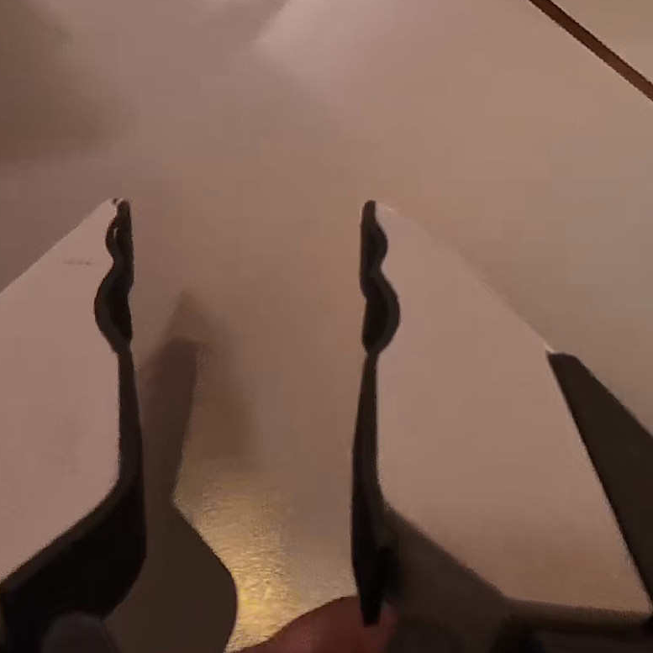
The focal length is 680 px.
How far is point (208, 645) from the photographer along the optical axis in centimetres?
15.6

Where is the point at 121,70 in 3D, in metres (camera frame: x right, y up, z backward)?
(-0.073, 0.090, -0.220)

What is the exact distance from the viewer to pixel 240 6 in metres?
0.268

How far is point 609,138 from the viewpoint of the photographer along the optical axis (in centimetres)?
35.9

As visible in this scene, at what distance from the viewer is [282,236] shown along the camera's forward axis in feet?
0.727

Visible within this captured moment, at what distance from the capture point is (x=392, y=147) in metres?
0.272

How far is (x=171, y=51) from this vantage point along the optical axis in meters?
0.236

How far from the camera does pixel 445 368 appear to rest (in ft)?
0.306

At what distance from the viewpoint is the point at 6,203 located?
17.7cm

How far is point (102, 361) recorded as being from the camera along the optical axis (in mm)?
88
